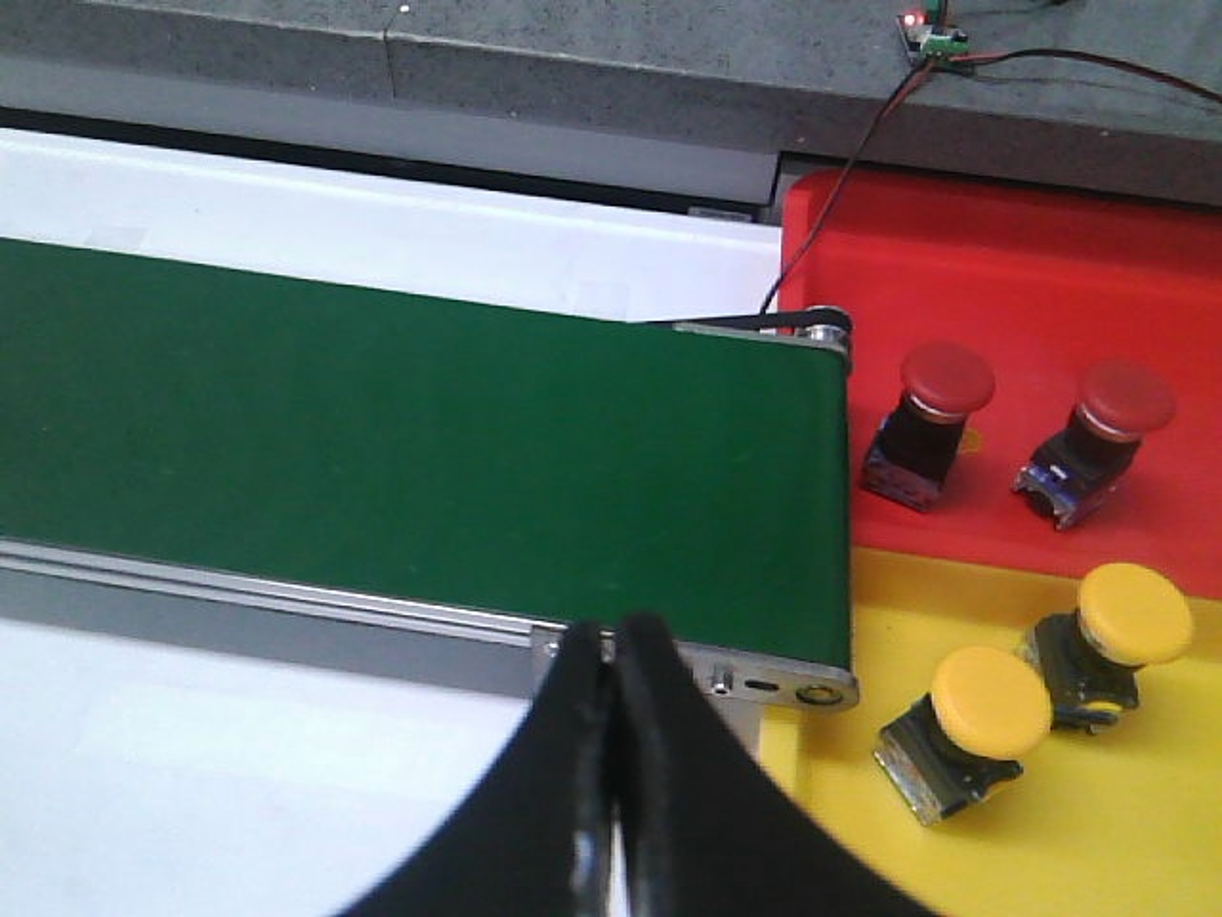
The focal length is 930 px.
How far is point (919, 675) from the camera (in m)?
0.39
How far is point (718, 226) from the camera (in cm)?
56.5
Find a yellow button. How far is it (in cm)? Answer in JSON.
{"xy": [990, 698], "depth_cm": 30.1}
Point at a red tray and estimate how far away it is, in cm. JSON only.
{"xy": [1054, 281], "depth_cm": 53.7}
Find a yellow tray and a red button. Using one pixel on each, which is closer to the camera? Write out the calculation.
Yellow tray: at (1110, 826), depth ≈ 34.9 cm
Red button: at (944, 373), depth ≈ 38.8 cm
Comparison: 34.9 < 38.8
Answer: yellow tray
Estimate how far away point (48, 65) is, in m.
0.58
